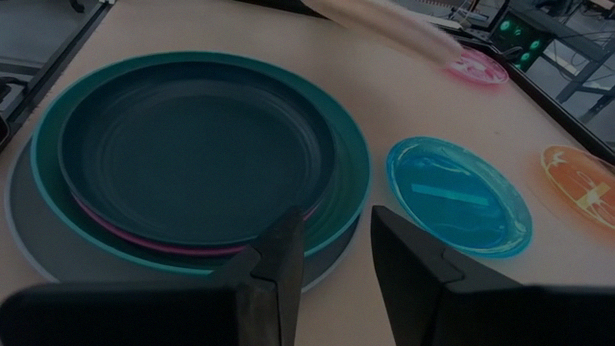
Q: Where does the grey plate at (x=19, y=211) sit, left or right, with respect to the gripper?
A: For the grey plate at (x=19, y=211), it's left.
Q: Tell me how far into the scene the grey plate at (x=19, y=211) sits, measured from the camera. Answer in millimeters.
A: Looks like 194 millimetres.
